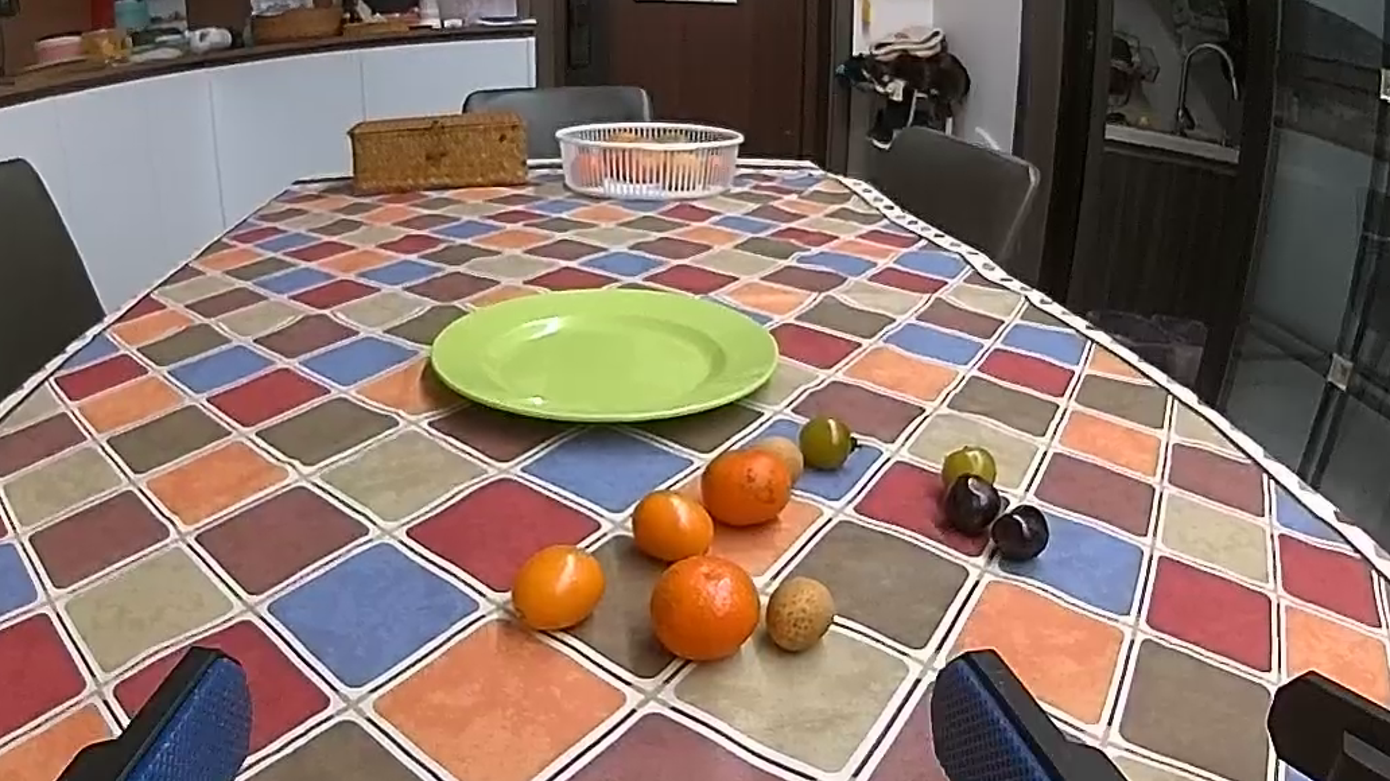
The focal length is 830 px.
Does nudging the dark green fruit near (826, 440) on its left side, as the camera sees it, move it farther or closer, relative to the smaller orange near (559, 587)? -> Farther
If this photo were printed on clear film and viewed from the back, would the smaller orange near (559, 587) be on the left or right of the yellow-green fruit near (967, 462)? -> Right
